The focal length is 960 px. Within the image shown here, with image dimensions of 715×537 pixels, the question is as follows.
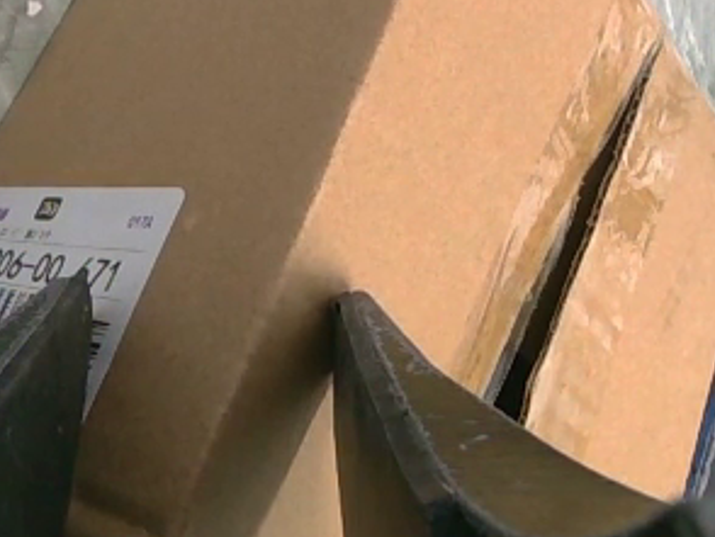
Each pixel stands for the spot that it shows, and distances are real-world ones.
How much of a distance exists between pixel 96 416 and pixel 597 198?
0.391ft

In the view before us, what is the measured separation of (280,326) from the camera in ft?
0.46

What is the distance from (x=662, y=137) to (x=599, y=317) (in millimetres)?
47

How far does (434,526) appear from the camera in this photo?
7.1 cm

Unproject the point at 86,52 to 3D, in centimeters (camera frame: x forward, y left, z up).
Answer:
(20.1, 5.9, 4.7)

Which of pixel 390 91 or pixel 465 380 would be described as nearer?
pixel 390 91

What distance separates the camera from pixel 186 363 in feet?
0.45

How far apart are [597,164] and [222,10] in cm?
9.0

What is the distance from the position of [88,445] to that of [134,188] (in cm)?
4.7

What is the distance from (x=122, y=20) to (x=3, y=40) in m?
0.03

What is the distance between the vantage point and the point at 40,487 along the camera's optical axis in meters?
0.12

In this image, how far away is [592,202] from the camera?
214mm

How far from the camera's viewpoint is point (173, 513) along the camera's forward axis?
0.13 m

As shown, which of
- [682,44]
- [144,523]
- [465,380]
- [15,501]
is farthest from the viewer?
[682,44]

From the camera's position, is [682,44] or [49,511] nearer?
[49,511]

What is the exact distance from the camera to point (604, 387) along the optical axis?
21.9 cm

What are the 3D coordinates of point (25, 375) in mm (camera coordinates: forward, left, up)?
(107, 38, -12)

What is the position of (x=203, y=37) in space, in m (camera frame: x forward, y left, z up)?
(0.175, 0.029, 0.044)

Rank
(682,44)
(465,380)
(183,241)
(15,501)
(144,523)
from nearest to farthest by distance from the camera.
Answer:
(15,501) < (144,523) < (183,241) < (465,380) < (682,44)

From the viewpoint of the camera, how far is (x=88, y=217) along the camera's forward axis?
16.9cm

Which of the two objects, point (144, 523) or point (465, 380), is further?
point (465, 380)

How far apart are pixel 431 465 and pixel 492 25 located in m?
0.11

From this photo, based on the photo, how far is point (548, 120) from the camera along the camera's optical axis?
0.634 feet
